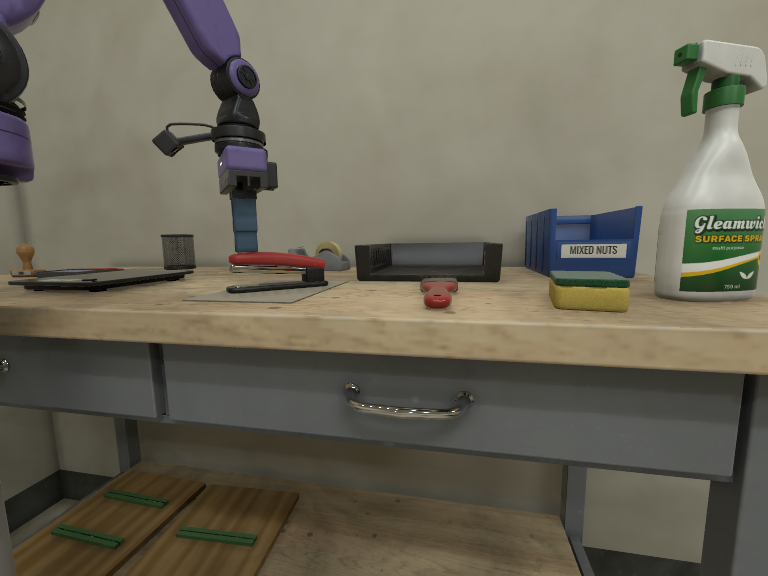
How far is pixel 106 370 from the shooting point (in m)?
0.480

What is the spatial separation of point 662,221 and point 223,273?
830mm

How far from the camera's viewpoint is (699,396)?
1.108ft

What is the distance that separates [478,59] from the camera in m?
0.876

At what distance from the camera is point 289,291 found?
50.3 cm

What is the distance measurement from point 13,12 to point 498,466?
120.3cm

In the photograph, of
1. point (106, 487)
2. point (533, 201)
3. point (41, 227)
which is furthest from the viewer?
point (41, 227)

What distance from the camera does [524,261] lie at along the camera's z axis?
91.6 centimetres

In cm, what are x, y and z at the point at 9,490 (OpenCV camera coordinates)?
(-127.6, 69.0, 120.1)

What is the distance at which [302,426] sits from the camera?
43.0cm

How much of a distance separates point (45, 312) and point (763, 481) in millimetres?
782

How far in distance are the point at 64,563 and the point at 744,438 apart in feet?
4.108

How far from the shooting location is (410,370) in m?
0.393

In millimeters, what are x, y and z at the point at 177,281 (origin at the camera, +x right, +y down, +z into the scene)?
(-397, -13, 678)

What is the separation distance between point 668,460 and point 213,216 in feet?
3.788

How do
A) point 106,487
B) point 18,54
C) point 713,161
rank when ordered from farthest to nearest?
point 106,487 → point 713,161 → point 18,54

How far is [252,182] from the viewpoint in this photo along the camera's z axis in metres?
0.470

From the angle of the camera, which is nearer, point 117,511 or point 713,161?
point 713,161

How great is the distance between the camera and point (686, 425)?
343 millimetres

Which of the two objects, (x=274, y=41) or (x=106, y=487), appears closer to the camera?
(x=274, y=41)

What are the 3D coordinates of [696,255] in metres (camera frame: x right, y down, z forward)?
(0.332, -0.034, 0.374)

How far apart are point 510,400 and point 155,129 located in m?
1.250

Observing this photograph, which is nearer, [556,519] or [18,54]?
[18,54]
